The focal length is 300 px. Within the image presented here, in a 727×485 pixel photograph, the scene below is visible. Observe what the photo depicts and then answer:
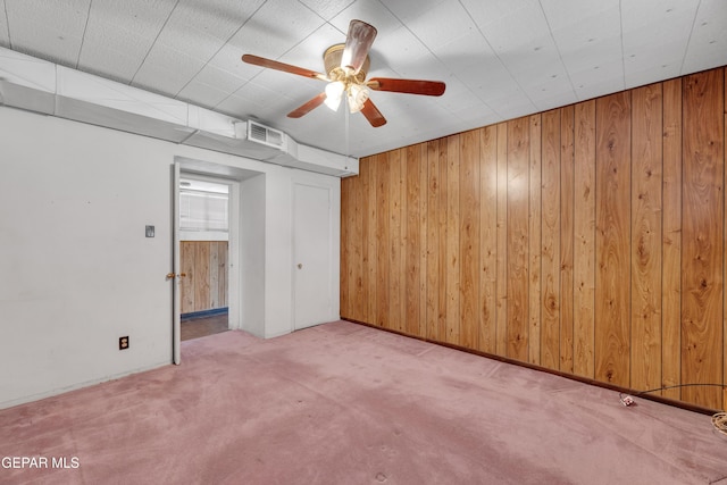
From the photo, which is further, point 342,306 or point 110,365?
point 342,306

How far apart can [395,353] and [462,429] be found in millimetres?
1418

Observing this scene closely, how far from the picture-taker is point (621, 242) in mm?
2521

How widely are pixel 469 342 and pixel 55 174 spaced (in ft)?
13.7

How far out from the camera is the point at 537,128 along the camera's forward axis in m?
2.95

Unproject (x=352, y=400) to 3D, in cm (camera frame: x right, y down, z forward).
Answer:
(-9, 126, 240)

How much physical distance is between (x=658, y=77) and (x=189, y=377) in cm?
462

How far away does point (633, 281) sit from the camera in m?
2.47

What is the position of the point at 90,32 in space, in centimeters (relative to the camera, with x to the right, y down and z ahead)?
(-166, -128, 183)

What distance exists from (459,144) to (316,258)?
99.5 inches

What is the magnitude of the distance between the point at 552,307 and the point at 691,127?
5.68 ft

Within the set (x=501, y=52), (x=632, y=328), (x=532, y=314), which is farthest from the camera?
(x=532, y=314)

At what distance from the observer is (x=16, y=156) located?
7.52 feet

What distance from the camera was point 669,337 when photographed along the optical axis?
91.7 inches

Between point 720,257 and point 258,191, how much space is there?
4.45 meters

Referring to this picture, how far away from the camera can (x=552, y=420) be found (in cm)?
213

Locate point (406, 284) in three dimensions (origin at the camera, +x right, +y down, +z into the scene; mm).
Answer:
(569, 561, 4023)

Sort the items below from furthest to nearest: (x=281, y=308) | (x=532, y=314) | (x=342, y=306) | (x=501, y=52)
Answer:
(x=342, y=306), (x=281, y=308), (x=532, y=314), (x=501, y=52)

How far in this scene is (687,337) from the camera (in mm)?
2260

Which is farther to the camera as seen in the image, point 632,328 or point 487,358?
point 487,358

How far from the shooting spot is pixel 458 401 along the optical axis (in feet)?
7.86

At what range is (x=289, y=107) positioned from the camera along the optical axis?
9.21ft

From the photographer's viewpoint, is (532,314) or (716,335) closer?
(716,335)
